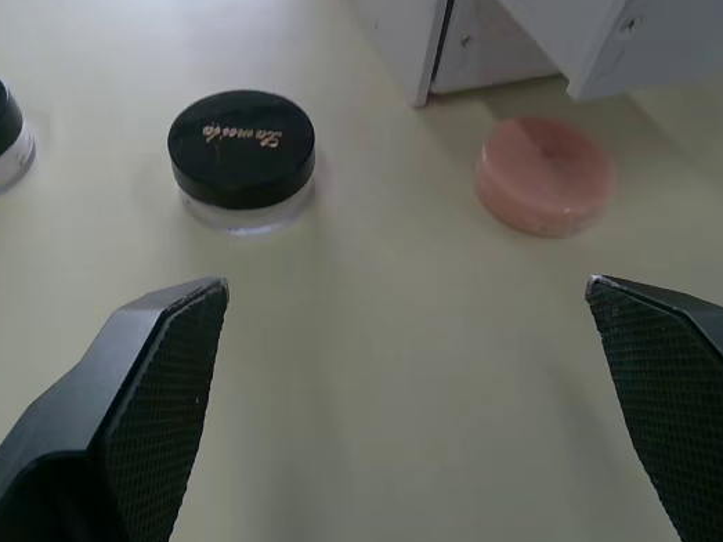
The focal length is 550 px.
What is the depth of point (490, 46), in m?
0.232
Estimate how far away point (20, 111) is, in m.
0.206
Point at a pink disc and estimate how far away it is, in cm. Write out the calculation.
Position in the image: (545, 177)
Edge pixels: (481, 157), (610, 200)
Size in the image = √((610 − 481)² + (200 − 157)²) = 136 px
Physical size ≈ 5.0 cm
Distance = focal length × physical size ÷ size in the image = 550 × 5.0 ÷ 136 = 20.2 cm
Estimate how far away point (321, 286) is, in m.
0.184
